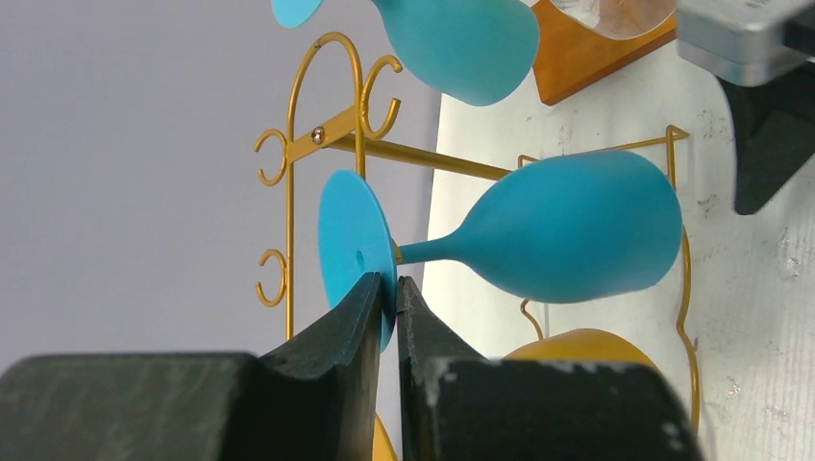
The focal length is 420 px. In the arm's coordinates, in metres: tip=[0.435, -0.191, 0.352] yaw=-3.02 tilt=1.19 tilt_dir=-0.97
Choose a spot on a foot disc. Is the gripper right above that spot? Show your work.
Foot disc: at (351, 245)
Going straight down, the gripper lands at: (485, 281)
Error right in the image ≈ -0.020 m
Error up in the image ≈ 0.015 m
Image right, in the arm's axes = (cos(yaw), sin(yaw)) = (cos(-3.02), sin(-3.02)) = (-0.993, -0.121)
Image up, in the arm's axes = (-sin(yaw), cos(yaw)) = (0.121, -0.993)
Move = error right · image right + error up · image up = -0.020 · (-0.993, -0.121) + 0.015 · (0.121, -0.993) = (0.022, -0.012) m
New position = tip + move = (0.435, -0.191) + (0.022, -0.012) = (0.457, -0.203) m
Length of the move = √(0.022² + (-0.012)²) = 0.025 m
Lined up (within 0.02 m)? 0.025 ≥ 0.02, so no
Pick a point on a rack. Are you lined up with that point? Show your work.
Rack: at (291, 192)
Going straight down, the gripper lands at: (485, 281)
Error right in the image ≈ -0.117 m
Error up in the image ≈ 0.052 m
Image right, in the arm's axes = (cos(yaw), sin(yaw)) = (cos(-3.02), sin(-3.02)) = (-0.993, -0.121)
Image up, in the arm's axes = (-sin(yaw), cos(yaw)) = (0.121, -0.993)
Move = error right · image right + error up · image up = -0.117 · (-0.993, -0.121) + 0.052 · (0.121, -0.993) = (0.122, -0.037) m
New position = tip + move = (0.435, -0.191) + (0.122, -0.037) = (0.557, -0.228) m
Length of the move = √(0.122² + (-0.037)²) = 0.127 m
Lined up (within 0.02 m)? 0.127 ≥ 0.02, so no
